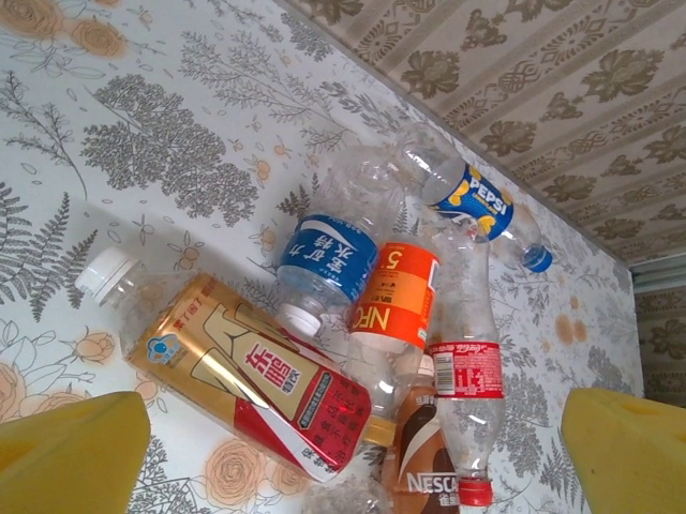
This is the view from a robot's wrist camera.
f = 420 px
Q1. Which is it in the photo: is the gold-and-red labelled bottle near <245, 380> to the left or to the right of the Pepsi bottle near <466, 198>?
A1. left

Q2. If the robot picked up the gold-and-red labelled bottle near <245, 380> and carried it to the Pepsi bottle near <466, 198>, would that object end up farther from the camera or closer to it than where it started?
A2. farther

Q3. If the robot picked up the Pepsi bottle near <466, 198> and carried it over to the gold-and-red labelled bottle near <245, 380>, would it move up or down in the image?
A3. down

